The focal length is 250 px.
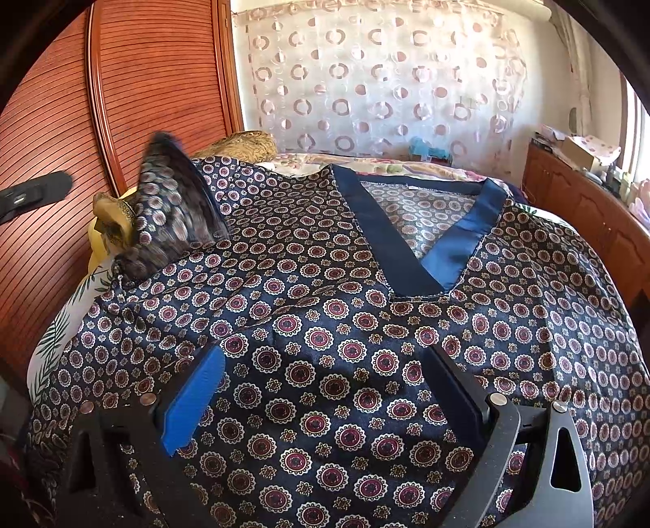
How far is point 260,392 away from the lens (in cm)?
14.4

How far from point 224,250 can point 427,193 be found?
280mm

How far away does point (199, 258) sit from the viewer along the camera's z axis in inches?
10.28

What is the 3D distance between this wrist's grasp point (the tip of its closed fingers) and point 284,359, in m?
0.05

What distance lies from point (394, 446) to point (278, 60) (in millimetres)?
2304

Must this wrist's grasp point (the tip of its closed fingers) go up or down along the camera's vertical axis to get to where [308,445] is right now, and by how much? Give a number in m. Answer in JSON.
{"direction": "down", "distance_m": 0.057}

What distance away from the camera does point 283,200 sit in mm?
345

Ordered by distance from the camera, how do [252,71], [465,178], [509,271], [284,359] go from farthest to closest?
1. [252,71]
2. [465,178]
3. [509,271]
4. [284,359]

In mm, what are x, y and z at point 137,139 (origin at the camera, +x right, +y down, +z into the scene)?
(-659, -481, 604)

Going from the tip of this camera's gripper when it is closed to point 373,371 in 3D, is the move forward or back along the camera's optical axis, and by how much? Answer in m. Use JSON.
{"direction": "forward", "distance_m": 0.025}

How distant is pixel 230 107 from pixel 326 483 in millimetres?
1444

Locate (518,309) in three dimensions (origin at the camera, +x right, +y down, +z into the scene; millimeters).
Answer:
(174, 29, 181)

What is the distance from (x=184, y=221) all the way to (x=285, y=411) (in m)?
0.24

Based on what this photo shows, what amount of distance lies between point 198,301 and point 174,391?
15.9 cm

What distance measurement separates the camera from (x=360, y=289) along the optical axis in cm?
21.1

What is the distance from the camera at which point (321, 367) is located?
0.513ft

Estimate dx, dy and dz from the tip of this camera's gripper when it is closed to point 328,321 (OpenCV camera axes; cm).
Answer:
(0.0, -0.4, 5.3)

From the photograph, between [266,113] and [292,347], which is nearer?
[292,347]

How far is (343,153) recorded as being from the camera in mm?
1894

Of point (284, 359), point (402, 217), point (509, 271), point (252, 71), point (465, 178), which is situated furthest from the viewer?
point (252, 71)

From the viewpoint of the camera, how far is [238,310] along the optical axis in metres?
0.20

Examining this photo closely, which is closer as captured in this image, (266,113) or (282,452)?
(282,452)

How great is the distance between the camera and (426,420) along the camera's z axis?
12.4 centimetres

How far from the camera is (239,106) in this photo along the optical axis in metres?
1.75

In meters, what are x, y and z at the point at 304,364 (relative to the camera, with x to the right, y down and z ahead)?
(-0.014, 0.057, 0.159)

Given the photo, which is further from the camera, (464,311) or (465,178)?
(465,178)

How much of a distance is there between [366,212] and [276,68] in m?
2.06
